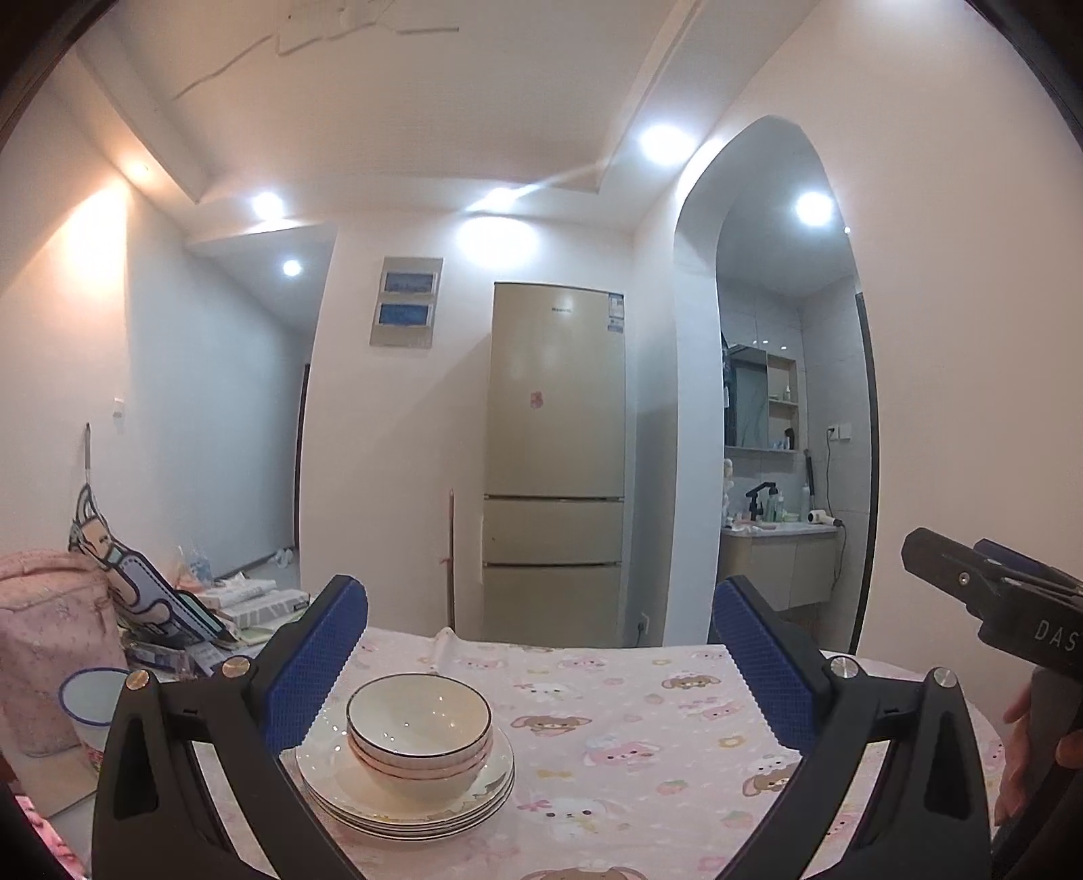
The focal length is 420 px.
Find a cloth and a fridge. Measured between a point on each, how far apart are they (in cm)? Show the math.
Cloth: at (648, 759), depth ~ 35.6 cm
Fridge: at (554, 420), depth ~ 150.3 cm
Gap in the image plane ~ 47.0 cm
Depth gap = 150.3 - 35.6 = 114.7 cm
Straight-line distance = sqrt(gap in the image plane**2 + depth gap**2) = sqrt(47.0**2 + 114.7**2) = 124.0 cm
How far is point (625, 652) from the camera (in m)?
0.67
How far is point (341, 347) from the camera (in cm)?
185.9
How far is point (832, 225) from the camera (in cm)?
152.4
